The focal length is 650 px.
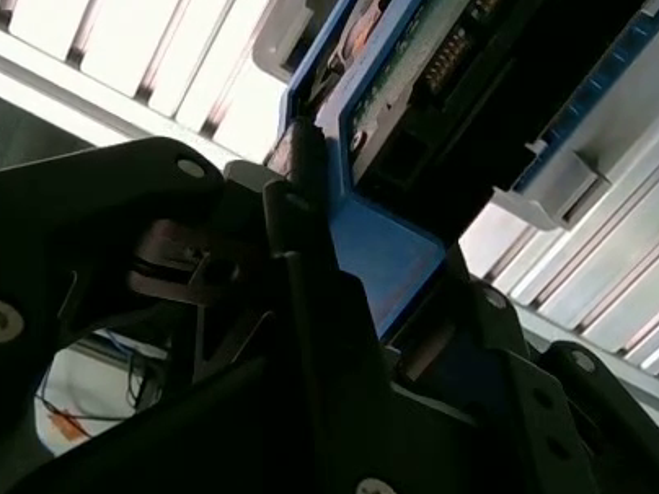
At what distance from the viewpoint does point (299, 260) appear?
3.92 inches

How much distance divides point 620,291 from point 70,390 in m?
1.232

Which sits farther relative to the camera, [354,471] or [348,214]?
[348,214]

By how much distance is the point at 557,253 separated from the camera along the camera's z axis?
0.405m

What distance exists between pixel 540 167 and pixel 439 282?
223 millimetres

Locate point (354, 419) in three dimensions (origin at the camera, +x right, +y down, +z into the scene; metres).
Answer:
(0.003, 0.020, 0.076)

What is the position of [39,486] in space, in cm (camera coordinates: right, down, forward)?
(-2.8, 2.3, 6.1)

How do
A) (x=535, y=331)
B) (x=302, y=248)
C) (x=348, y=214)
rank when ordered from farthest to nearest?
1. (x=535, y=331)
2. (x=348, y=214)
3. (x=302, y=248)

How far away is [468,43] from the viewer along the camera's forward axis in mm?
118

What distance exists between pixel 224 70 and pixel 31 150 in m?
1.023

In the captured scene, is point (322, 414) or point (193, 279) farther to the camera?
point (193, 279)

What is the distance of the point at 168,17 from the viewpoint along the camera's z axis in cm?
32.9

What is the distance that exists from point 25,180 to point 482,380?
7.7 centimetres

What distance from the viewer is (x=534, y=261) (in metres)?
0.408

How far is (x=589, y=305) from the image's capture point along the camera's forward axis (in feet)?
1.401

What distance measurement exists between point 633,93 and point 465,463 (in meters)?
0.315

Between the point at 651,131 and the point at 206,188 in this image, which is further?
the point at 651,131

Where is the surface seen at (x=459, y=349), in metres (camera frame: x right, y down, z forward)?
(0.024, 0.019, 0.119)

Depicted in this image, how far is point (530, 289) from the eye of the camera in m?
0.419

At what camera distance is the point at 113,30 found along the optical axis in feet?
1.089

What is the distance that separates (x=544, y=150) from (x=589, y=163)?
4.7 centimetres

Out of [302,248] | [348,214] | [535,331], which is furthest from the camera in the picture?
[535,331]

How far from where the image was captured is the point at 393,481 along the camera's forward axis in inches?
2.80
